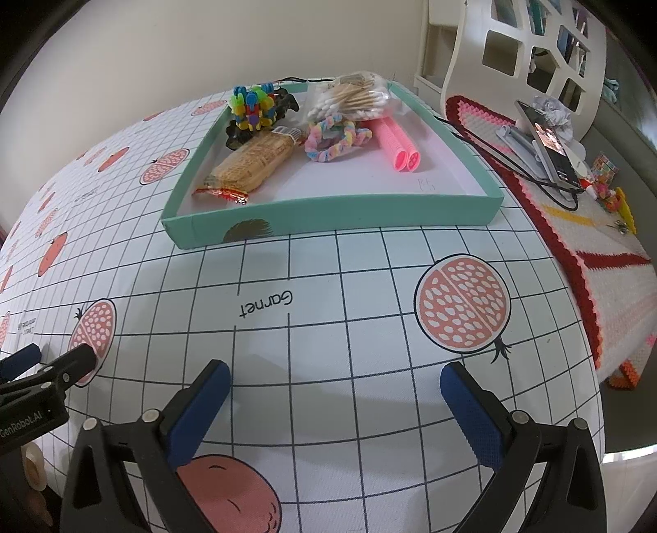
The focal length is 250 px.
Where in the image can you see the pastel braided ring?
[335,140]

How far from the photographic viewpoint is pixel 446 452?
0.093 m

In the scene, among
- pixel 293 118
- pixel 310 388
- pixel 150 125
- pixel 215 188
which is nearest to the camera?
pixel 310 388

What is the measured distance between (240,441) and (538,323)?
0.187 m

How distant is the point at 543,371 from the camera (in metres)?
0.108

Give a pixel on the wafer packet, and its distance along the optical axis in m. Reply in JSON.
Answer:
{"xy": [251, 166], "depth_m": 0.163}

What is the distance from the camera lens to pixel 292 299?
135mm

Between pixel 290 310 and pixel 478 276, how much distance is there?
118mm

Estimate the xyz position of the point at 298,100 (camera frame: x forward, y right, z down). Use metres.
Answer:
(0.289, -0.050, -0.272)

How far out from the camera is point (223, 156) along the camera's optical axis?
20.9 centimetres

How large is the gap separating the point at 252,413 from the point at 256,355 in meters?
0.030

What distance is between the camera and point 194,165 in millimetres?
167

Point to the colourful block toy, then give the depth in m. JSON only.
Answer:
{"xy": [253, 107], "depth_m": 0.162}

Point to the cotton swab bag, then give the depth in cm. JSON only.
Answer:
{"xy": [353, 99], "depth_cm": 17.7}

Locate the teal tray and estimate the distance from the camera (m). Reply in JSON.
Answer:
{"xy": [329, 215], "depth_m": 0.146}

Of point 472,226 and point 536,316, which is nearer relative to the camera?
point 536,316

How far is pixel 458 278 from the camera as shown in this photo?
0.141 metres

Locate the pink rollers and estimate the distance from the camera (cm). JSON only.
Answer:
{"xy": [396, 142], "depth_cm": 18.0}

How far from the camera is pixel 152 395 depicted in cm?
10.4

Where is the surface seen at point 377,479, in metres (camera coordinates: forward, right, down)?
(0.088, 0.020, 0.086)

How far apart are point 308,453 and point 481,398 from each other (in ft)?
0.249

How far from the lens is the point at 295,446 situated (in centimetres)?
9.7
